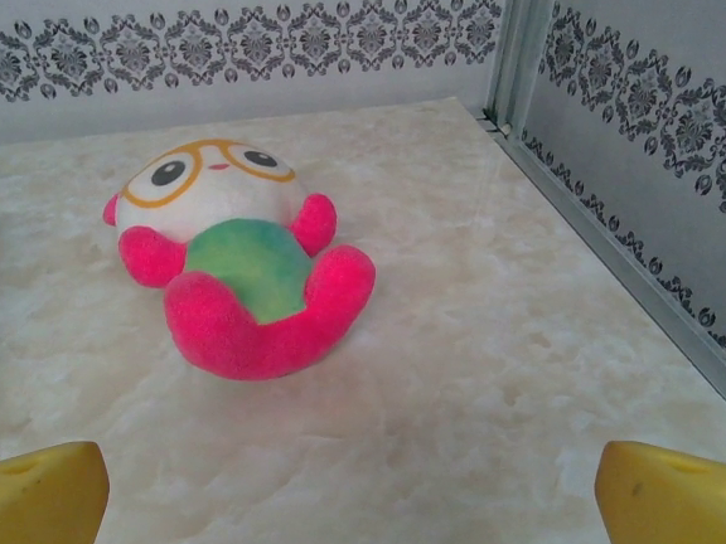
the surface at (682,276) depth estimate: 0.390 metres
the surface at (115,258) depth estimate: 0.360 metres
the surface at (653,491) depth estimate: 0.079 metres
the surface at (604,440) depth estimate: 0.259 metres
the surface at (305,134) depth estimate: 0.507 metres
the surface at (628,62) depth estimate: 0.420 metres
